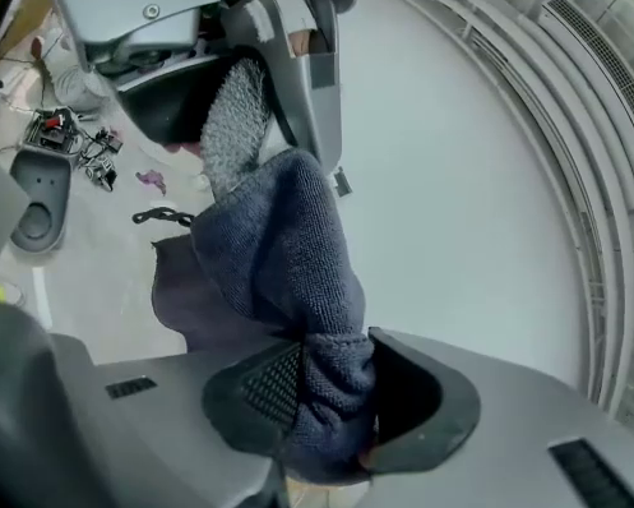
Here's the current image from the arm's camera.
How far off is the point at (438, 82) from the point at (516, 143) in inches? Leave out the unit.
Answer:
29.7
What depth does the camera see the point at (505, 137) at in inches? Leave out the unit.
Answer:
33.0
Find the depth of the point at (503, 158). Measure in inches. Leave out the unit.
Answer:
34.2
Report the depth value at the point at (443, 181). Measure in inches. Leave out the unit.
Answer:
40.4
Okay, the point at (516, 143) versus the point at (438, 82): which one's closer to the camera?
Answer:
point at (516, 143)
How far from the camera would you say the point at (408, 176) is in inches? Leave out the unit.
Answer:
43.0
